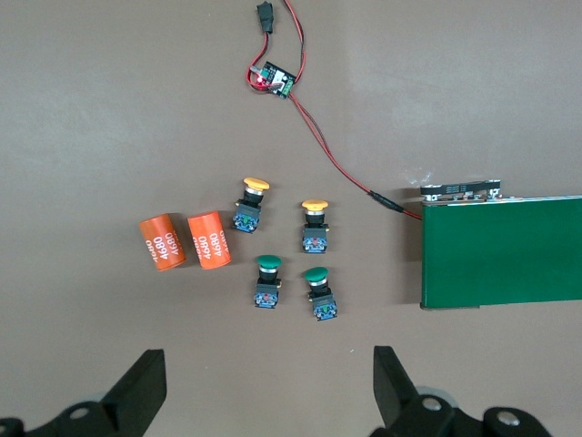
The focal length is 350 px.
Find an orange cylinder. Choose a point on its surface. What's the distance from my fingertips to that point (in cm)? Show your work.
Where the fingertips would meet: at (271, 355), depth: about 16.4 cm
Orange cylinder: at (158, 232), depth: about 52.1 cm
Forward = object depth - fingertip depth = 52.1 - 16.4 = 35.7 cm
Right of the fingertips: about -19.0 cm
Down from the fingertips: about -4.7 cm
Distance = sqrt(forward^2 + right^2 + down^2) = sqrt(35.7^2 + (-19.0)^2 + (-4.7)^2) = 40.7 cm
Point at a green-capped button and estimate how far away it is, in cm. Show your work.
Pixel: (267, 261)
Opposite edges: (258, 262), (281, 262)
Size in pixels = 281 - 258 = 23 px
Actual size: about 3.5 cm
Distance from the camera = focal length * actual size / size in pixels = 350 * 3.5 / 23 = 53.3 cm
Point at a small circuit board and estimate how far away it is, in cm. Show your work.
Pixel: (271, 73)
Opposite edges: (260, 72), (290, 88)
Size in pixels = sqrt((290 - 260)^2 + (88 - 72)^2) = 34 px
Actual size: about 4.8 cm
Distance from the camera = focal length * actual size / size in pixels = 350 * 4.8 / 34 = 49.4 cm
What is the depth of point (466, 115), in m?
0.52
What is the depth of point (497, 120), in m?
0.52
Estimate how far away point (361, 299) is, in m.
0.58
